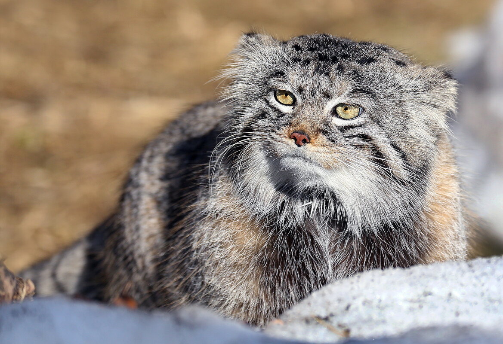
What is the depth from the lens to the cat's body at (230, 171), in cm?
355.9
